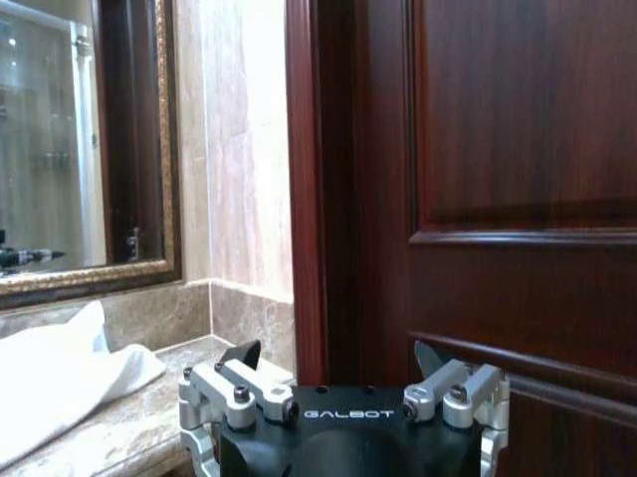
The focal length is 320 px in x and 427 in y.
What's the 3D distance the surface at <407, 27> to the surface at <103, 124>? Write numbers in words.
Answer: One thousand seven hundred twenty-three millimetres.
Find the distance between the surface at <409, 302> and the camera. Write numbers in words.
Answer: Six hundred four millimetres.
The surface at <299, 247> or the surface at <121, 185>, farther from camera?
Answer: The surface at <121, 185>.
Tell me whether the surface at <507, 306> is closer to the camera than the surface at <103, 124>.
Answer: Yes.
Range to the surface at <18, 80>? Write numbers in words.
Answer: One thousand five hundred nineteen millimetres.
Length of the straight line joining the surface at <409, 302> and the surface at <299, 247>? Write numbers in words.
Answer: Two hundred twenty-two millimetres.
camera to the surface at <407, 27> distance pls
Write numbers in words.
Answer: Five hundred eighty-seven millimetres.
